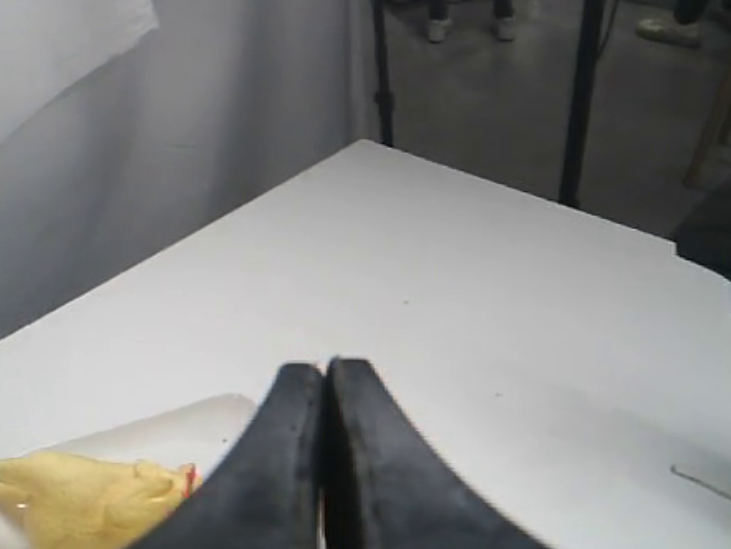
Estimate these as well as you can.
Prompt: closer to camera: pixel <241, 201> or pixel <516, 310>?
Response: pixel <516, 310>

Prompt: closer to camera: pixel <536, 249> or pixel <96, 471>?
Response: pixel <96, 471>

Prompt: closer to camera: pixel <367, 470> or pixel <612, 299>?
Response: pixel <367, 470>

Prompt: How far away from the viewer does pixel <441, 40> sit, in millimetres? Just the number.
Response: 3319

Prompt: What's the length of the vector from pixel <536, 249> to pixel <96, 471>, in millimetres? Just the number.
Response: 557

